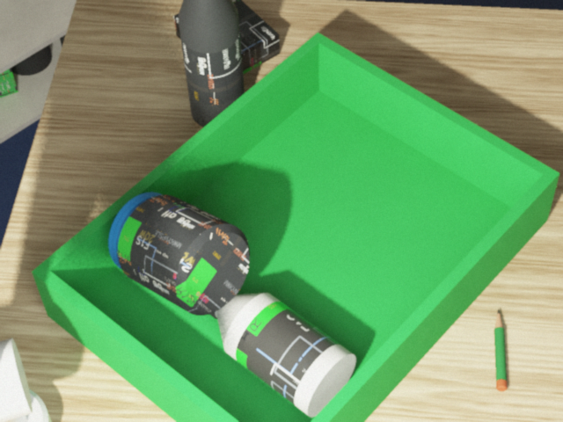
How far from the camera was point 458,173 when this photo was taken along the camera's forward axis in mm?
1174

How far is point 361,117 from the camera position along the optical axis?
1229 mm

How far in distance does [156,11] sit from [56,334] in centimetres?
44.5

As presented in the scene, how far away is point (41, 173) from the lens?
119.8 centimetres

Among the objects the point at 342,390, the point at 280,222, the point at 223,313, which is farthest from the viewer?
the point at 280,222

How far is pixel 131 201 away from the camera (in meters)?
1.034

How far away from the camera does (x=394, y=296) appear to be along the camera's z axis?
1.089 m

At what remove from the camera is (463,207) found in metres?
1.150

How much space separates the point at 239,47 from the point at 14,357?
0.414 m

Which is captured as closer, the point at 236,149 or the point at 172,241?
the point at 172,241

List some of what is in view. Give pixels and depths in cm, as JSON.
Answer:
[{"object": "bottle", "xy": [284, 350], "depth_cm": 98.3}, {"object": "pen", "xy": [500, 354], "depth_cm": 103.9}]

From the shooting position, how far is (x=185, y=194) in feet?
3.767

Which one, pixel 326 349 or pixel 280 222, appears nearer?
pixel 326 349

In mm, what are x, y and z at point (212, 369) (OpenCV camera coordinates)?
(-63, 145, 1046)

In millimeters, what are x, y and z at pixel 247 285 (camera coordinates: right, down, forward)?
(-33, 72, 1101)

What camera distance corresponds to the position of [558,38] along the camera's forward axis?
1297 mm

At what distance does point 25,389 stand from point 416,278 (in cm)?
38.6

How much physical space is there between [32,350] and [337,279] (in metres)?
0.296
